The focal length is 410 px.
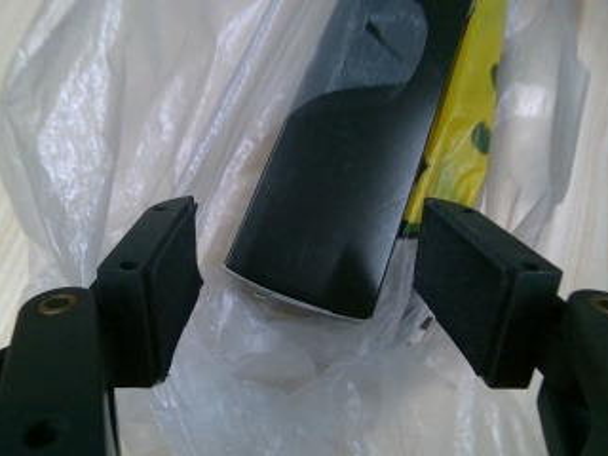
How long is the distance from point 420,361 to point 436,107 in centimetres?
10.3

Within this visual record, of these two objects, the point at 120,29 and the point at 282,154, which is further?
the point at 120,29

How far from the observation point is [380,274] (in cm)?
13.5

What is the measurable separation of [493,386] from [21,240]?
19.7cm

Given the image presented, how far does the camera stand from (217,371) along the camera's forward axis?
0.555 feet

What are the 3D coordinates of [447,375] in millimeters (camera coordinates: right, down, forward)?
(59, 61, 175)

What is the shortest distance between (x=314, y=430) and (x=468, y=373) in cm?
6.8

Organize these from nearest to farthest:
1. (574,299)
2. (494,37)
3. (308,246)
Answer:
(574,299), (308,246), (494,37)

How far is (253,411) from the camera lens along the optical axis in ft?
0.549

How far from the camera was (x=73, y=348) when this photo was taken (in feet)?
0.191

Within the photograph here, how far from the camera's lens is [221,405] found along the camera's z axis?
0.548 feet

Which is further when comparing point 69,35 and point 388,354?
point 69,35

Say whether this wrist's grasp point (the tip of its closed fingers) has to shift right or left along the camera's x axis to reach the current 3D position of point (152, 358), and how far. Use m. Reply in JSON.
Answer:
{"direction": "left", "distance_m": 0.031}

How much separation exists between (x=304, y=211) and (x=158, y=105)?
11.1cm

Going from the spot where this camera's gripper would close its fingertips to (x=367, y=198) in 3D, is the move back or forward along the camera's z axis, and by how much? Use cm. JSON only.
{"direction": "forward", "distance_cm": 2.5}

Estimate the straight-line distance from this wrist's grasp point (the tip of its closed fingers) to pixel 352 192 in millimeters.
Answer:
35

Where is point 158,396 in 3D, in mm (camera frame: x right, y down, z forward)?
(-60, 70, 166)

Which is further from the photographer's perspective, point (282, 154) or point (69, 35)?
point (69, 35)

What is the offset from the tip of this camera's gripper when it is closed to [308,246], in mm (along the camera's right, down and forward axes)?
(-1, -2, 22)

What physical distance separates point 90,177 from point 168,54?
76 millimetres

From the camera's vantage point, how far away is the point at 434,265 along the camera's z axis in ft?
0.328

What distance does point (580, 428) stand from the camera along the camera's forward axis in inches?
2.58

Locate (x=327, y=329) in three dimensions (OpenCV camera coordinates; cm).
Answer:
(0.9, 4.1, 16.8)

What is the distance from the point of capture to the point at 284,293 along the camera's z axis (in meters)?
0.132

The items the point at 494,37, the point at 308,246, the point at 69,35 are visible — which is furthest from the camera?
the point at 69,35

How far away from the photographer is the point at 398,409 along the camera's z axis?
0.561ft
